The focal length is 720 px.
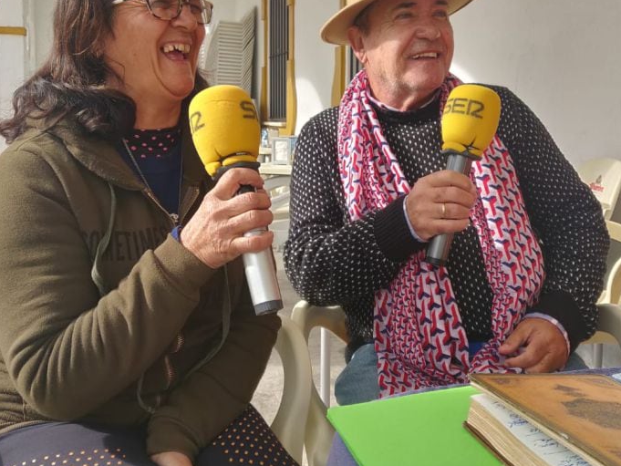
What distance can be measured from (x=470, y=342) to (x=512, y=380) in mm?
857

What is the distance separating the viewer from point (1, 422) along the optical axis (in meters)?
1.26

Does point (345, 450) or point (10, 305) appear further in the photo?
point (10, 305)

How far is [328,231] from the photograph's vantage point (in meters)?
1.71

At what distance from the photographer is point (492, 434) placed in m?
0.81

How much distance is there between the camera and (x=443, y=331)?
1.60 m

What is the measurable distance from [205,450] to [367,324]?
1.89 feet

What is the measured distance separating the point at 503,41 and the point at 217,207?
3.66 m

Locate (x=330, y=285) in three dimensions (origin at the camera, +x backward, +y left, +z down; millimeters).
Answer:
(-1639, -45, 119)

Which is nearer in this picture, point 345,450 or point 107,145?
point 345,450

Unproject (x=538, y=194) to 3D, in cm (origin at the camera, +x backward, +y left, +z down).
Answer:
(-181, -57, -10)

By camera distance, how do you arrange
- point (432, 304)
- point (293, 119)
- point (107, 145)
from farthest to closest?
point (293, 119)
point (432, 304)
point (107, 145)

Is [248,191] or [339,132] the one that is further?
[339,132]

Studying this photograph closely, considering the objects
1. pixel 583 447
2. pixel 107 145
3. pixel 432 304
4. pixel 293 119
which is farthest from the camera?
pixel 293 119

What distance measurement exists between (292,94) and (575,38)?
5488mm

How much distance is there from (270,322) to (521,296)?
574 mm

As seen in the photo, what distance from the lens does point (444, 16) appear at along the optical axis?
1817mm

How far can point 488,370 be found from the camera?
5.22 ft

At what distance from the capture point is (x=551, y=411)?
0.75 meters

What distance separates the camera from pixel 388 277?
1.65 metres

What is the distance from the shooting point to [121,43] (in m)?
1.43

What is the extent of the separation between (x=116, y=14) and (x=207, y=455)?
0.86 m

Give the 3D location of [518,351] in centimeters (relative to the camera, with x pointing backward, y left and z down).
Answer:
(-158, -45, 26)
